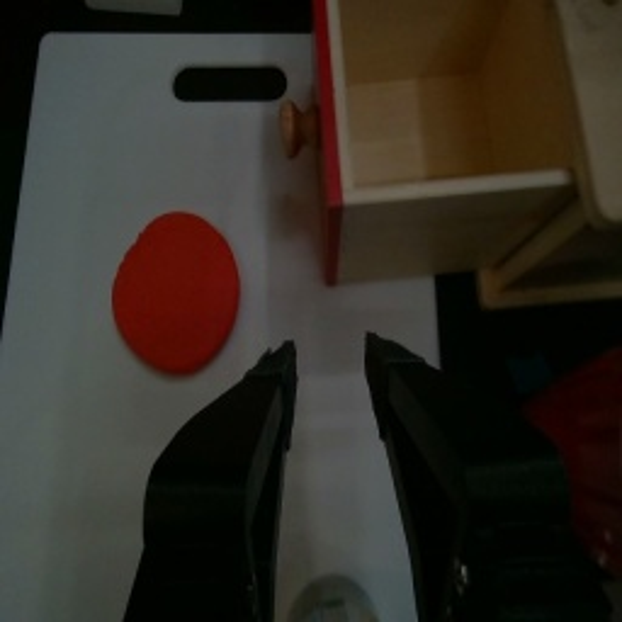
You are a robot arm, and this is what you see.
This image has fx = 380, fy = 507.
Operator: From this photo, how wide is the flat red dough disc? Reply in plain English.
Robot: The width across the flat red dough disc works out to 6.7 cm.
